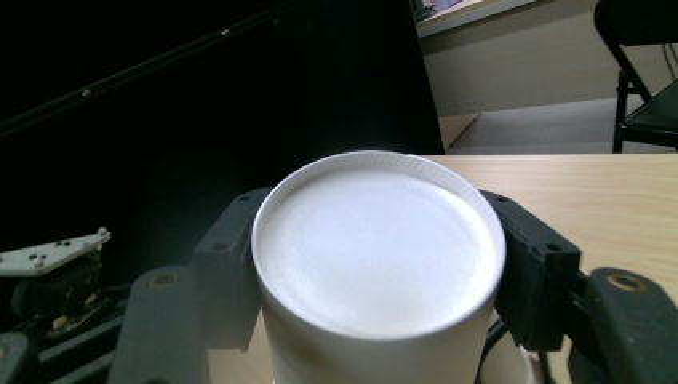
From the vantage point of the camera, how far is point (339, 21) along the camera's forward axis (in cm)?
137.1

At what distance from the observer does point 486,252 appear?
78mm

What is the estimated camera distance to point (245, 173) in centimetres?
132.4

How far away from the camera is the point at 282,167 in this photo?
1.415 m

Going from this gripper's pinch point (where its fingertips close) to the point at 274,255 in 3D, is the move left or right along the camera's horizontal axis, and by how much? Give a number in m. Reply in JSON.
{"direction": "left", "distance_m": 0.023}

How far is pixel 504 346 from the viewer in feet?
0.639

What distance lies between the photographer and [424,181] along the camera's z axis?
9.6cm

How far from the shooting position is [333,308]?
0.070m

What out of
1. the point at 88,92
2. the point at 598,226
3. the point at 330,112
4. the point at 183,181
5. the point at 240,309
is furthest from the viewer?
the point at 330,112

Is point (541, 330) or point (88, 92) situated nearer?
point (541, 330)

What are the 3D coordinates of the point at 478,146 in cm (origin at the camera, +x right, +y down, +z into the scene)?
(77.8, -25.0, 192.0)

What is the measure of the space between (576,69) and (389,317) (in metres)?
1.640

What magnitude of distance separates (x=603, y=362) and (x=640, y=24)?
0.995 metres

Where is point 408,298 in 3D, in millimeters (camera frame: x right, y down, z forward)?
(14, 22, 71)

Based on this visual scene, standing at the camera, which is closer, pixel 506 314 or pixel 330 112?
pixel 506 314

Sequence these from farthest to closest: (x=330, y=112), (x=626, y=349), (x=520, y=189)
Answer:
(x=330, y=112) → (x=520, y=189) → (x=626, y=349)

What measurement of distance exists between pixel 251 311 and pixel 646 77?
64.11 inches

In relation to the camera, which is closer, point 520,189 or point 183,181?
point 520,189

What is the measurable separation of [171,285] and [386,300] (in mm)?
41

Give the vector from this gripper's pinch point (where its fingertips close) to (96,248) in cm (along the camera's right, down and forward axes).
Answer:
(-20.4, 4.0, 16.7)

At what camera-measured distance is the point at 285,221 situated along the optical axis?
0.087m

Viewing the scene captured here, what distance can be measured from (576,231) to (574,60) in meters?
1.290

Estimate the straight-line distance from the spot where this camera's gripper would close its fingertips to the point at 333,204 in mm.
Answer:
24

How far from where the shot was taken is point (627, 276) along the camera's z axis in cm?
6.4

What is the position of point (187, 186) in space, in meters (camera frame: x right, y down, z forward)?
(-0.523, -0.018, 1.207)

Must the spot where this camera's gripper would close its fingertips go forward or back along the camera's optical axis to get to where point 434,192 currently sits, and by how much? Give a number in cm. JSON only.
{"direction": "back", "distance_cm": 2.0}

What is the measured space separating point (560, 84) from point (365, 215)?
165.1 centimetres
